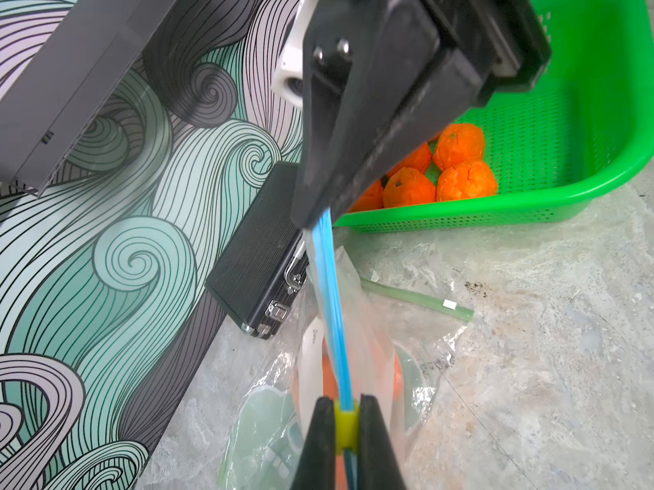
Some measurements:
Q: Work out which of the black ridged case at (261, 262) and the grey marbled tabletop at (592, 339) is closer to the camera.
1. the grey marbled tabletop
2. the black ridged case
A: 1. the grey marbled tabletop
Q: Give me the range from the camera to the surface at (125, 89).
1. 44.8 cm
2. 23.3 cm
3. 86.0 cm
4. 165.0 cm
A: 1. 44.8 cm
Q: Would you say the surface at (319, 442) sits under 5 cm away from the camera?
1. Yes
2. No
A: 2. No
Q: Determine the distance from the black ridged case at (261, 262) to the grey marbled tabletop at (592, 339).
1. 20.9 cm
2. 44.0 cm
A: 2. 44.0 cm
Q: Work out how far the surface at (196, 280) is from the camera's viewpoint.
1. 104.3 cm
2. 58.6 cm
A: 2. 58.6 cm
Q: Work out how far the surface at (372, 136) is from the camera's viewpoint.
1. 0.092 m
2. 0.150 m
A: 1. 0.092 m
